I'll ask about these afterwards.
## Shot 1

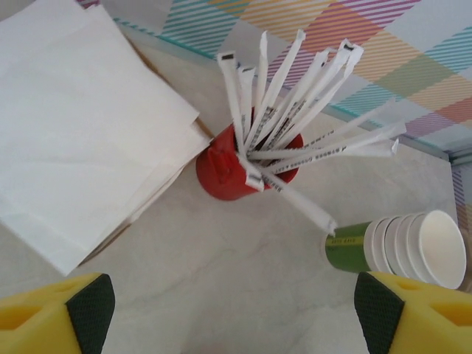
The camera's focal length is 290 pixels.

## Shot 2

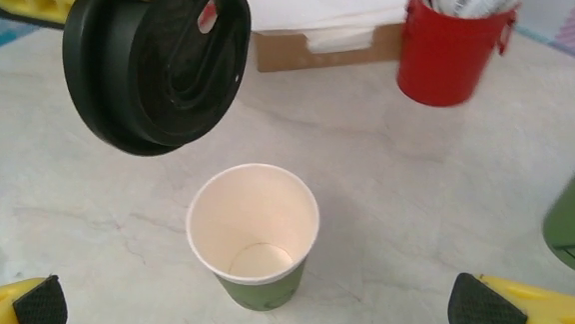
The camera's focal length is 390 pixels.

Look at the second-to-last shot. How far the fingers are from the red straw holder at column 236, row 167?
Approx. 21.9 cm.

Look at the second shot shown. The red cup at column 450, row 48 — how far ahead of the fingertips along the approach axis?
Approx. 33.3 cm.

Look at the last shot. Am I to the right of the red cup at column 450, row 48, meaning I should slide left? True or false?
False.

